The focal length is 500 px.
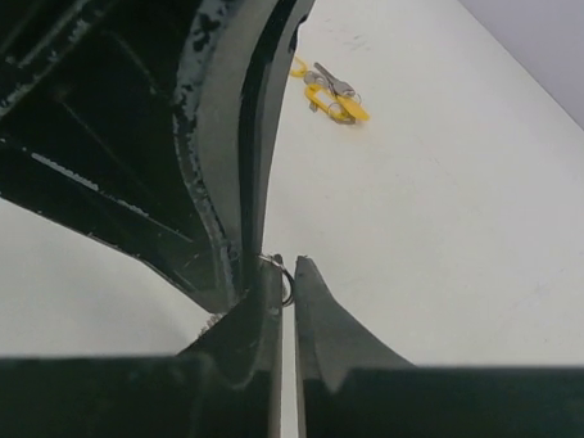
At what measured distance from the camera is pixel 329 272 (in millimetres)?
386

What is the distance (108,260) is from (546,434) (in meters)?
0.333

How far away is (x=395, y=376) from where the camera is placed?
3.3 centimetres

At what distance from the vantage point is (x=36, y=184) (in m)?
0.117

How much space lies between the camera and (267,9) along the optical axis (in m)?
0.082

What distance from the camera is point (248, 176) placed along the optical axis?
0.392ft

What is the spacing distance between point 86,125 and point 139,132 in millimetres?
13

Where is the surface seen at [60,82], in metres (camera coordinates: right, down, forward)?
(-0.046, -0.027, 0.099)

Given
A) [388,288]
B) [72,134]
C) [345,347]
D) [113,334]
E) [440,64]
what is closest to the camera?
[345,347]

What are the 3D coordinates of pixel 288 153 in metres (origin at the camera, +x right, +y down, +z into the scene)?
(-0.003, -0.057, 0.435)

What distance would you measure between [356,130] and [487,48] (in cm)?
27.8

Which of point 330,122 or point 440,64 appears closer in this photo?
point 330,122

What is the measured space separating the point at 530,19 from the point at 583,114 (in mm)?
134

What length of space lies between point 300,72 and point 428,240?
20.4cm

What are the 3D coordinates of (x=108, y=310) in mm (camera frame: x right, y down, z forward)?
(-116, 58, 317)

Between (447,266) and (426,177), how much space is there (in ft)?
0.304

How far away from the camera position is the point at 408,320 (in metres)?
0.387

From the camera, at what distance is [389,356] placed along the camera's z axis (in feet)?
0.263

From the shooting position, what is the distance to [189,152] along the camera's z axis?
88 mm

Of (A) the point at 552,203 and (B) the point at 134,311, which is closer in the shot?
(B) the point at 134,311

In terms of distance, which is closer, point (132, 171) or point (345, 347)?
point (345, 347)

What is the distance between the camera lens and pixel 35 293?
1.009 ft

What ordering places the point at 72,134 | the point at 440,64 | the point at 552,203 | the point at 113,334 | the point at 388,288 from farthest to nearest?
the point at 440,64 > the point at 552,203 > the point at 388,288 > the point at 113,334 > the point at 72,134
